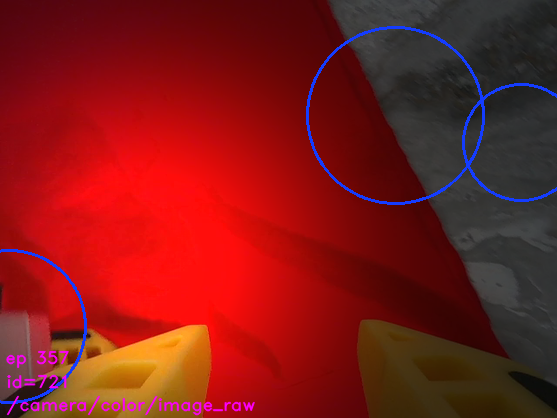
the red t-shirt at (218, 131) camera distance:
23.2 centimeters
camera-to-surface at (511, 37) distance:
17.4 centimeters
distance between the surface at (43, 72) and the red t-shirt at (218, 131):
17.9 centimeters
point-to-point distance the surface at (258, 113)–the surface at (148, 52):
11.0 centimeters
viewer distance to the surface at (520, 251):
16.5 centimeters
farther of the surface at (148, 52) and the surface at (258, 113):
The surface at (148, 52)
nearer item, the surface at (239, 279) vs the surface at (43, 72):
The surface at (239, 279)
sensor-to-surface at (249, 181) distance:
21.9 centimeters
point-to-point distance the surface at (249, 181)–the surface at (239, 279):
6.2 centimeters
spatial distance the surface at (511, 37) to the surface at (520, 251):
11.0 centimeters
